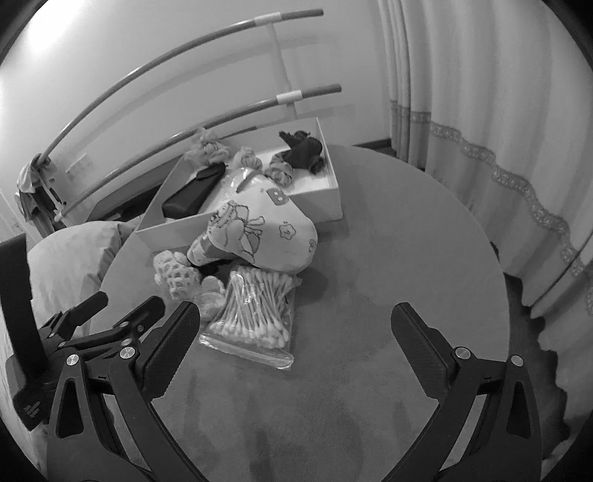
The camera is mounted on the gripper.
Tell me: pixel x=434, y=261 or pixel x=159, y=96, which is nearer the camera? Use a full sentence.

The nearer to the camera, of pixel x=434, y=261 and pixel x=159, y=96, is pixel x=434, y=261.

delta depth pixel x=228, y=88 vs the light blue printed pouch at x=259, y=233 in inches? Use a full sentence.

From the viewpoint, pixel x=228, y=88 is farther than the light blue printed pouch at x=259, y=233 by approximately 37.3 in.

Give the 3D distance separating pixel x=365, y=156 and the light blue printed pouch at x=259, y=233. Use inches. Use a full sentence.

distance from pixel x=365, y=156 to the light blue printed pouch at x=259, y=233 is roughly 10.0 in

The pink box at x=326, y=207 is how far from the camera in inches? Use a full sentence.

The depth of the pink box at x=326, y=207 is 9.8 in.

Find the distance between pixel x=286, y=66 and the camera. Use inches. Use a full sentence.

From the viewpoint of this photo, pixel x=286, y=66 is 43.6 in away.

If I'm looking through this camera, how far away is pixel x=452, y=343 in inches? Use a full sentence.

Looking through the camera, pixel x=452, y=343 is about 5.6 in away.

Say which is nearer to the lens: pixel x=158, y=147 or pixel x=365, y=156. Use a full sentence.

Of pixel x=158, y=147 and pixel x=365, y=156, the shallower in depth is pixel x=365, y=156.

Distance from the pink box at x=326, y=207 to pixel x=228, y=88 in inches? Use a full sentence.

In the real scene, pixel x=228, y=88 and the pink box at x=326, y=207 are separated by 51.9 in, point to point.

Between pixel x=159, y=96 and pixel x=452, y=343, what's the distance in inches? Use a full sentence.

The distance separating pixel x=159, y=96 and pixel x=452, y=343 is roughly 64.4 in.

